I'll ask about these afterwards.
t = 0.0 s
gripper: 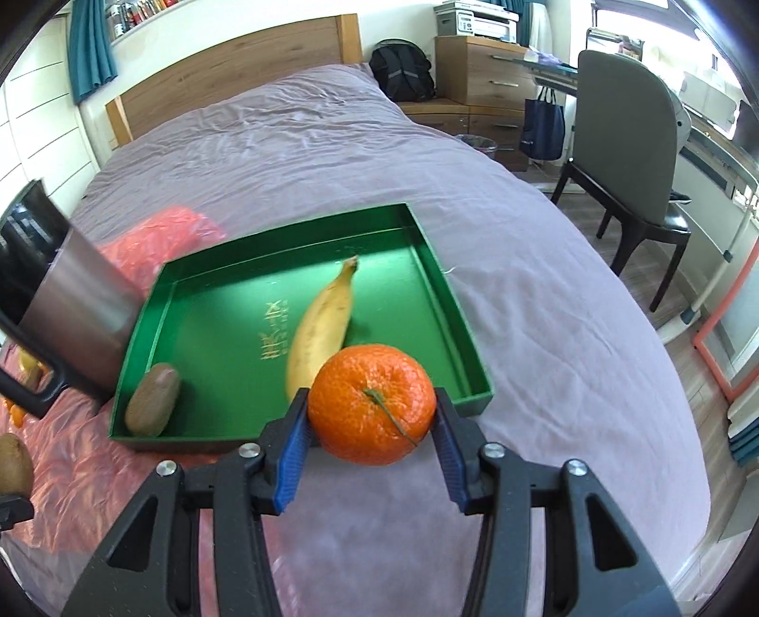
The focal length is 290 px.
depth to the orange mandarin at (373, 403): 9.2 centimetres
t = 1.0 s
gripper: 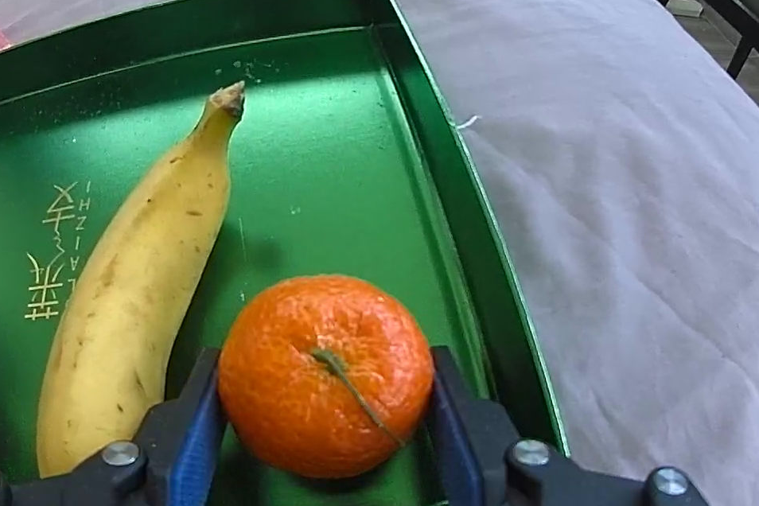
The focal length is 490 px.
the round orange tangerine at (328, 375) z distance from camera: 9.3 centimetres
